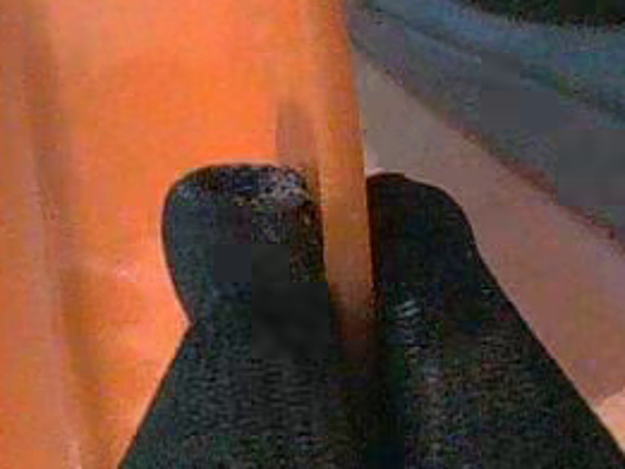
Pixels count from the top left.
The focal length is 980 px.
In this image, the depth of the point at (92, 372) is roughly 219 mm.
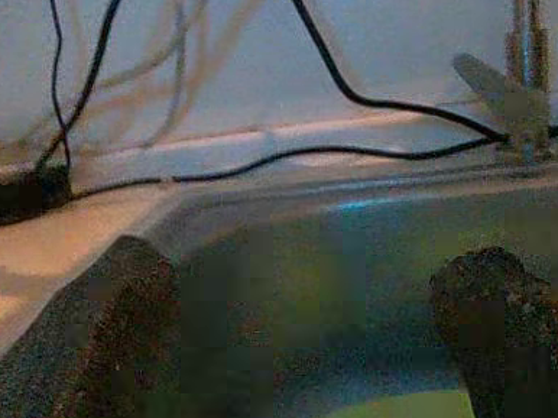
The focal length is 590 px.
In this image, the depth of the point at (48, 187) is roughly 522 mm.
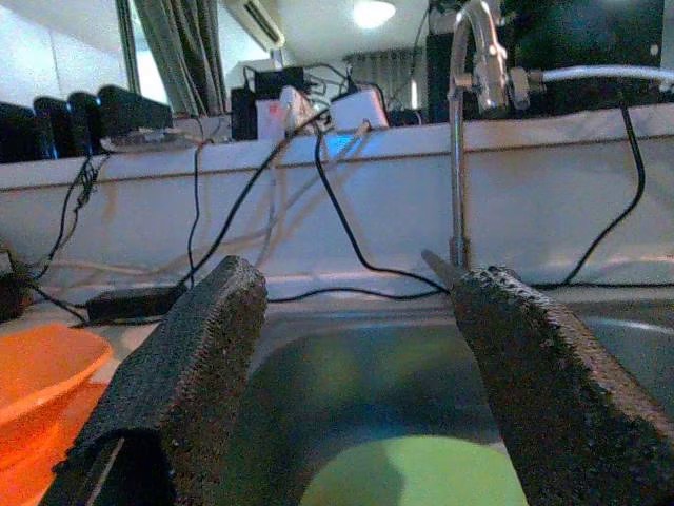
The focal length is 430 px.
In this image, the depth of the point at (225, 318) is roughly 79 mm.
